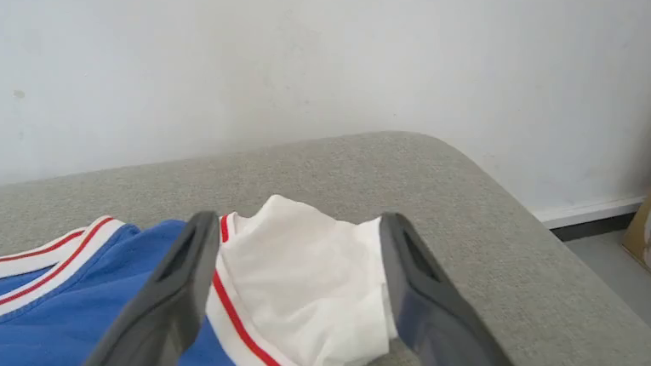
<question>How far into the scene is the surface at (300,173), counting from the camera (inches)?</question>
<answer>Depth: 14.8 inches.</answer>
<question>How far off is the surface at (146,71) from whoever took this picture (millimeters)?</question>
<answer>The surface at (146,71) sits about 449 millimeters away.</answer>
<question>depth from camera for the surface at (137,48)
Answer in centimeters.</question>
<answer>It's 43.2 centimeters away.</answer>
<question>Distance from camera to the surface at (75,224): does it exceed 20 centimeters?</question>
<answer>yes</answer>
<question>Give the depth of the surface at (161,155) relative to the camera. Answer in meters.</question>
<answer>Somewhere near 0.514 meters.</answer>
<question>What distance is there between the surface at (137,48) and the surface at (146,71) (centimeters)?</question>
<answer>Roughly 2.6 centimeters in a straight line.</answer>
